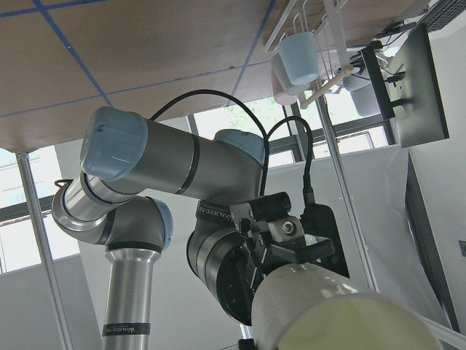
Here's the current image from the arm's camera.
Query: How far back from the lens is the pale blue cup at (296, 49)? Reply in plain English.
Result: The pale blue cup at (296, 49) sits 656 mm from the camera.
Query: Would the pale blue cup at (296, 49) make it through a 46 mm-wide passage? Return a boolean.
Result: False
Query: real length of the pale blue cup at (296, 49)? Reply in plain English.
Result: Measured end to end, the pale blue cup at (296, 49) is approximately 95 mm.
